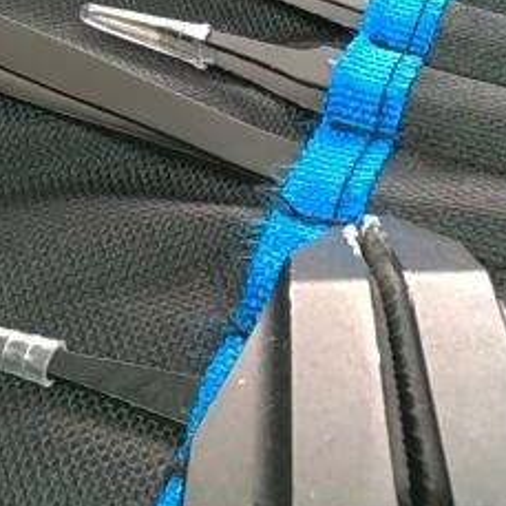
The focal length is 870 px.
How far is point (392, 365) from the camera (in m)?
0.066
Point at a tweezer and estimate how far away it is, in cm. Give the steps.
Pixel: (294, 74)
Opposite edges: (113, 37), (327, 80)
Apparent size = sqrt((327 - 113)**2 + (80 - 37)**2) = 218 px
Physical size ~ 3.9 cm
Distance from the camera = focal length * physical size / apparent size = 870 * 3.9 / 218 = 15.6 cm
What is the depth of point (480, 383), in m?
0.065
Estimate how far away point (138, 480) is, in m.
0.099
